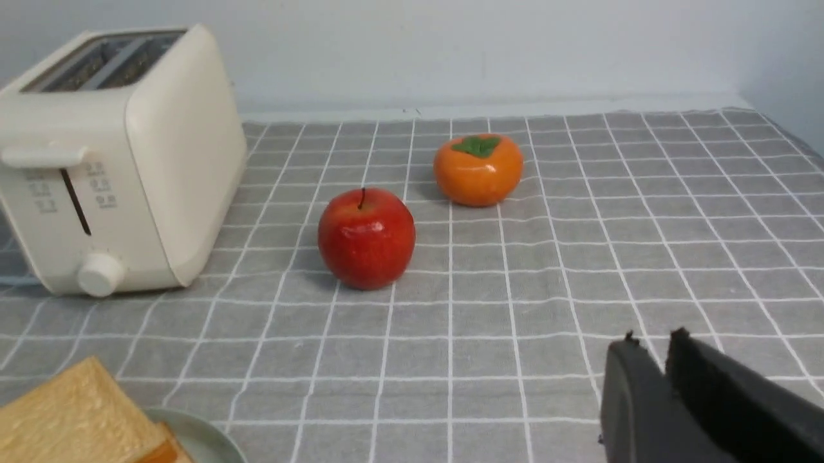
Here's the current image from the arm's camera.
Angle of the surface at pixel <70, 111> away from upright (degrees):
71°
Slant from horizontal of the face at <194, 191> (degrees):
90°
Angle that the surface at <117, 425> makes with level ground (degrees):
5°
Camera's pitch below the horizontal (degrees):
34°
